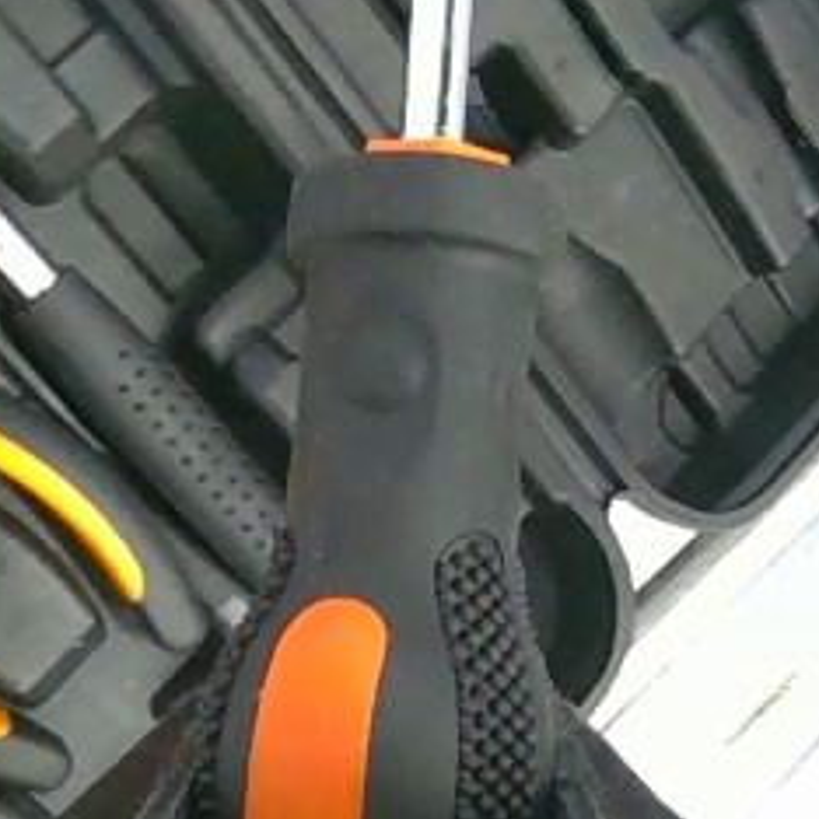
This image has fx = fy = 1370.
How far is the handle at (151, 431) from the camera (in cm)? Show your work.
Physical size ~ 1.8 cm
Endpoints: (120, 458), (195, 394)
Size in the image = sqrt((195 - 120)**2 + (458 - 394)**2) = 99 px
Depth = focal length * physical size / size in the image = 1370 * 1.8 / 99 = 24.9 cm
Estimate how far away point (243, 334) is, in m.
0.26
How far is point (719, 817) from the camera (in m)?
0.35
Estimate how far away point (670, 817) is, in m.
0.11
